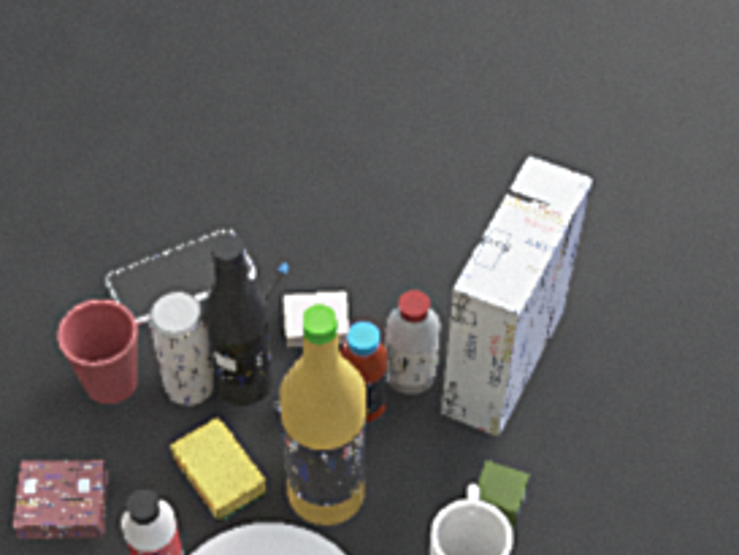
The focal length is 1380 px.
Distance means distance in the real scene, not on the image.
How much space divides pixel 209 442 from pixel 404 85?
0.559 metres

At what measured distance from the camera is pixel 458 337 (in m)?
1.307

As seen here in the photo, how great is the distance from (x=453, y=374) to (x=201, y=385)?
259 millimetres

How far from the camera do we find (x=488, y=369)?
1.325 metres

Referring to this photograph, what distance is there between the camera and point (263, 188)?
160.7 centimetres

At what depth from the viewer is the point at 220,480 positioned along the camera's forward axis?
134.2cm

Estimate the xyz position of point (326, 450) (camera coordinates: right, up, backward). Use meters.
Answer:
(-0.039, -0.155, -1.230)

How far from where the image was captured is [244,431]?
141.1cm

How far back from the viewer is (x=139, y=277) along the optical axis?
4.984 ft

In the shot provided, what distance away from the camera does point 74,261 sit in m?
1.542

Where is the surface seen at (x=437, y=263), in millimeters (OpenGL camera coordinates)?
(74, 15, -1542)

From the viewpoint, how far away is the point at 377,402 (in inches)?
54.99

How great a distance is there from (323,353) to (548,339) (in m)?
0.403

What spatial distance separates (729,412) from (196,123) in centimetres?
70.2

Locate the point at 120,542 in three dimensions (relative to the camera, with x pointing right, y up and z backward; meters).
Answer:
(-0.245, -0.261, -1.334)

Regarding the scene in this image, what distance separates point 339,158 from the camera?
163.5 centimetres
